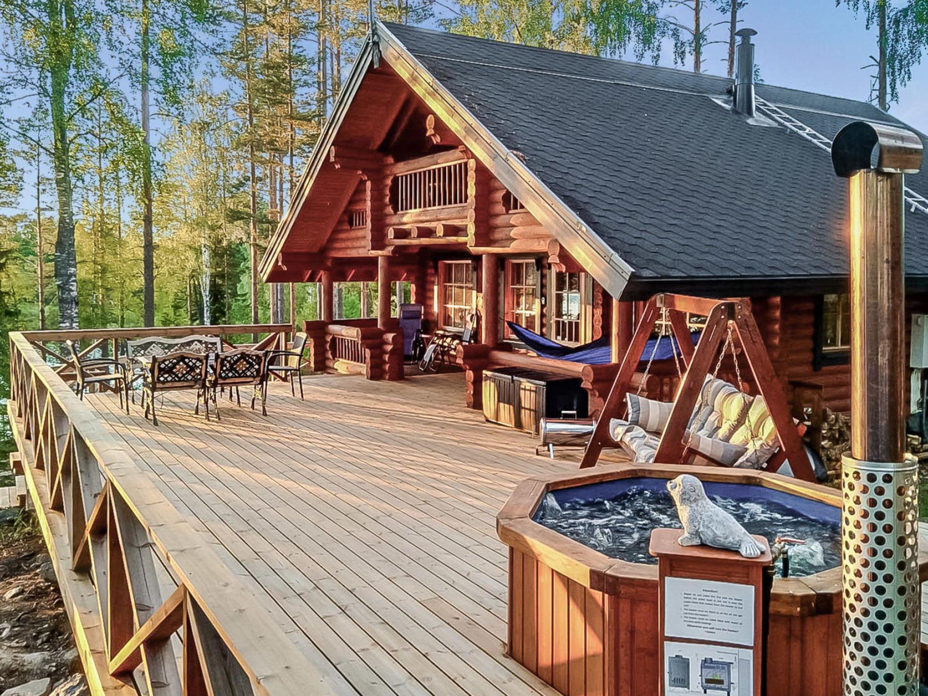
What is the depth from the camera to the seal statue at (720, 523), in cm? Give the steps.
Edges: (677, 476), (756, 557)
Real size across the view: about 33.0 cm
Size in pixels = sqrt((756 - 677)^2 + (557 - 476)^2) = 113 px
Focal length: about 790 px
Depth = focal length * real size / size in pixels = 790 * 33.0 / 113 = 230.7 cm
